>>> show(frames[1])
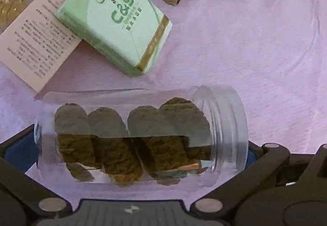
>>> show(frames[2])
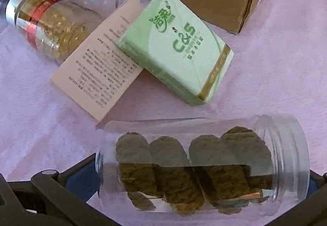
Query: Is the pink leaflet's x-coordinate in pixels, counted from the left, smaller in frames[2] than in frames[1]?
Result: no
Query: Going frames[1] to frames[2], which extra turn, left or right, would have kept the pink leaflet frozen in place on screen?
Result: right
